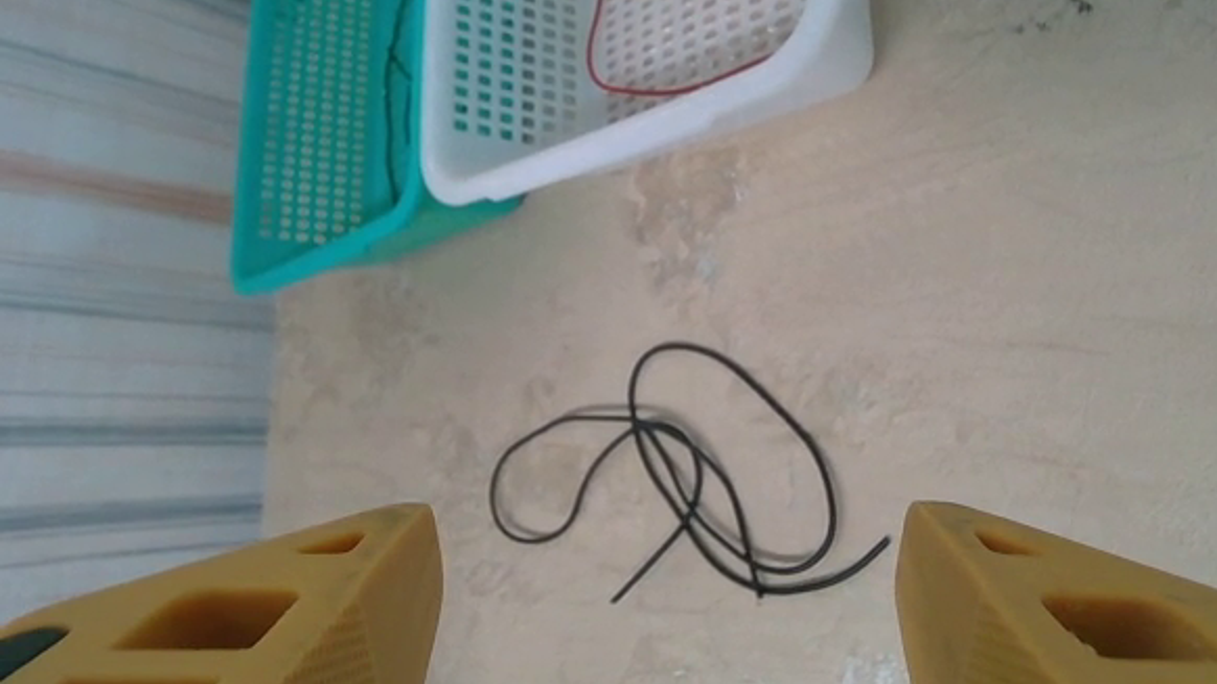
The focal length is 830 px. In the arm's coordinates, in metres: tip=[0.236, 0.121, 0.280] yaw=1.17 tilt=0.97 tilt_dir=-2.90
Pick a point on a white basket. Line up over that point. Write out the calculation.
White basket: at (517, 122)
Where the gripper would land: (1178, 484)
Error right in the image ≈ -0.306 m
Error up in the image ≈ 0.202 m
Image right, in the arm's axes = (cos(yaw), sin(yaw)) = (cos(1.17), sin(1.17)) = (0.390, 0.921)
Image up, in the arm's axes = (-sin(yaw), cos(yaw)) = (-0.921, 0.390)
Move = error right * image right + error up * image up = -0.306 * (0.390, 0.921) + 0.202 * (-0.921, 0.390) = (-0.305, -0.203) m
Target = tip + move = (0.236, 0.121) + (-0.305, -0.203) = (-0.069, -0.082) m
Distance to move = sqrt((-0.305)^2 + (-0.203)^2) = 0.366 m
Lined up before the move (within 0.02 m)? 0.366 >= 0.02, so no
